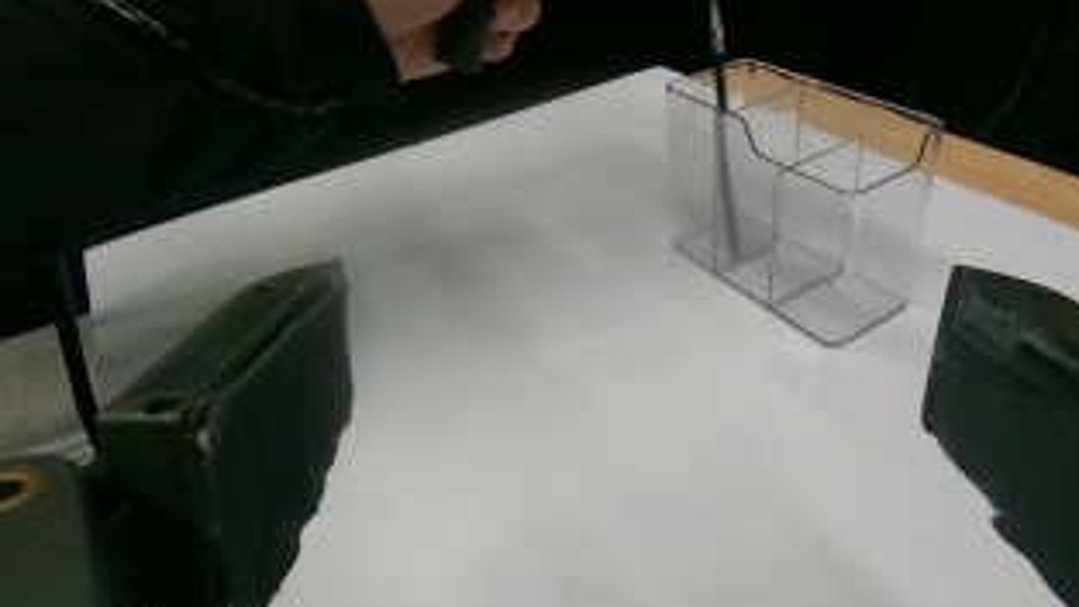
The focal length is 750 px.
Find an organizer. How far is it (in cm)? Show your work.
Position in the image: (794, 125)
Edges: (672, 166), (919, 242)
Size in the image = √((919 − 672)² + (242 − 166)²) = 258 px
True size ≈ 13.1 cm
Depth = focal length × true size ÷ size in the image = 750 × 13.1 ÷ 258 = 38.1 cm
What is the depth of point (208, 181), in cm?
35.2
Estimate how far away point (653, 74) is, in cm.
68.9
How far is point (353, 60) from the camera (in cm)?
35.4
